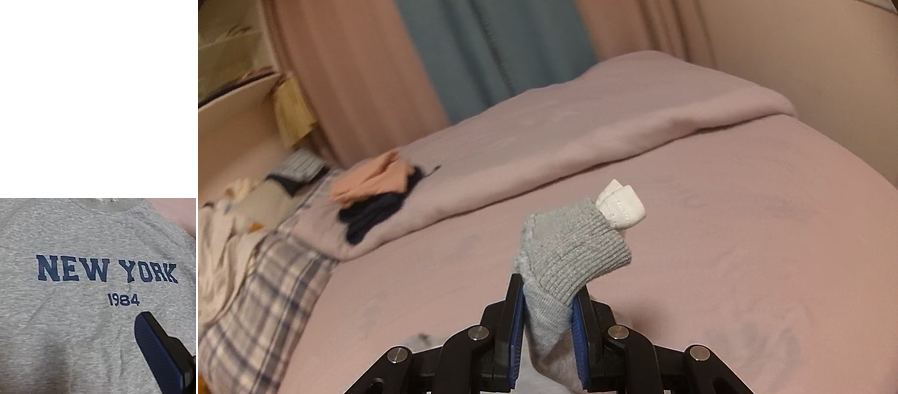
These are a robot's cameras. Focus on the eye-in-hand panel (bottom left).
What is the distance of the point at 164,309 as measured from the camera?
11.68 inches

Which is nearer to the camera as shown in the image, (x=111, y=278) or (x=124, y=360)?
(x=124, y=360)

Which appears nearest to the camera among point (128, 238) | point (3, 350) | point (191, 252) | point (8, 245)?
point (3, 350)

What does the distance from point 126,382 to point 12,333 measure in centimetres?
12.8

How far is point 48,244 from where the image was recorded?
0.258 m

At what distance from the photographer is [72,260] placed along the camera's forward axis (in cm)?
26.4

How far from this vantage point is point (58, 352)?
21.4 cm

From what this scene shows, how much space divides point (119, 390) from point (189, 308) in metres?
0.165

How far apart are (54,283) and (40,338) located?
0.064 meters

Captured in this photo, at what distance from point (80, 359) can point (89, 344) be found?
0.063 feet

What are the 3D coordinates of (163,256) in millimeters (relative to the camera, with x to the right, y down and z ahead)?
(101, -56, 333)

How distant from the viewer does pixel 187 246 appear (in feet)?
1.191

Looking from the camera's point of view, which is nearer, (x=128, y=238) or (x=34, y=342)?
(x=34, y=342)

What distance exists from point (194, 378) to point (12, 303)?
18.2 centimetres

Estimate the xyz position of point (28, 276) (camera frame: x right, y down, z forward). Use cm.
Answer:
(-7.3, -2.0, 23.1)

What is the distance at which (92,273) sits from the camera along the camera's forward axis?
26.9 centimetres

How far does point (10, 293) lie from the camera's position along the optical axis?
21.5 centimetres

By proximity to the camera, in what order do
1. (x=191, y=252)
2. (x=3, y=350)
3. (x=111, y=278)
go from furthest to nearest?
(x=191, y=252), (x=111, y=278), (x=3, y=350)

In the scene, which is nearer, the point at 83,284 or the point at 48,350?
the point at 48,350

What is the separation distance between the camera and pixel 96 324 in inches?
9.64

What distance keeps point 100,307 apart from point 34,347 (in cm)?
8.7

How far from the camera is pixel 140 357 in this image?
0.826ft

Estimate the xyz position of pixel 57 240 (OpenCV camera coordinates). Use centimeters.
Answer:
(-4.9, -6.7, 26.5)
